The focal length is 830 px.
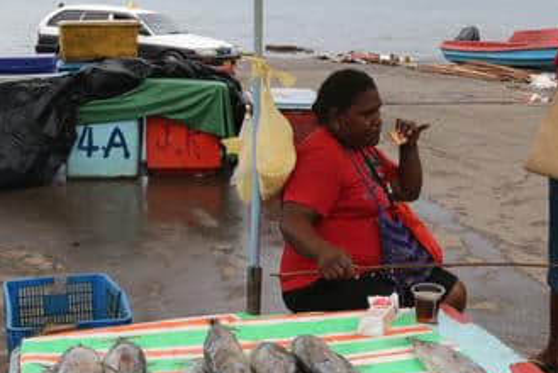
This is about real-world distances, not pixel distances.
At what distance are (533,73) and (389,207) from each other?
55.0ft

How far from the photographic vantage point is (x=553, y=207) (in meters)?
3.95

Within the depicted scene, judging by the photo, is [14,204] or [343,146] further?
[14,204]

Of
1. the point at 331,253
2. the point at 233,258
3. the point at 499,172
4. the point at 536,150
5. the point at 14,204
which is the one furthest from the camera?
the point at 499,172

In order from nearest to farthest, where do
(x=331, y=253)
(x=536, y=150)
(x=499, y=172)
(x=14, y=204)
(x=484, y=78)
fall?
(x=331, y=253) < (x=536, y=150) < (x=14, y=204) < (x=499, y=172) < (x=484, y=78)

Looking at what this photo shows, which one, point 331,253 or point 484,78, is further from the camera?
point 484,78

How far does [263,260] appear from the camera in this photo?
19.9 ft

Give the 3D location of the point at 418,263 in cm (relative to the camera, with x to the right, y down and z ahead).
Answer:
(57, 32, 341)

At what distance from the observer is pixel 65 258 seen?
588cm

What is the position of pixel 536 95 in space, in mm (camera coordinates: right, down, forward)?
(4832, -1700, 15414)

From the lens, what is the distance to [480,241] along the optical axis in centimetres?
648

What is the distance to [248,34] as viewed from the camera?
6166 centimetres

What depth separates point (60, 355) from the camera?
2.64 m

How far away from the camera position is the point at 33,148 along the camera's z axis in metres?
7.77

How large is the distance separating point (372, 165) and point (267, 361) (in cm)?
133

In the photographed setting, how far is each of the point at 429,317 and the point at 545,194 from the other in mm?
5464

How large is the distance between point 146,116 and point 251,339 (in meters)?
5.62

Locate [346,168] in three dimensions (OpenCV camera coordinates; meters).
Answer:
(0.27, -0.07, 3.30)

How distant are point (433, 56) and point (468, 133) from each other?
2741cm

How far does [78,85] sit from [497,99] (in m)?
9.38

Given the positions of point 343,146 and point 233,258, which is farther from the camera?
point 233,258

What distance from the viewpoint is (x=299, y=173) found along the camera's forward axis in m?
3.26

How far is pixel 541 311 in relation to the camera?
5126 mm
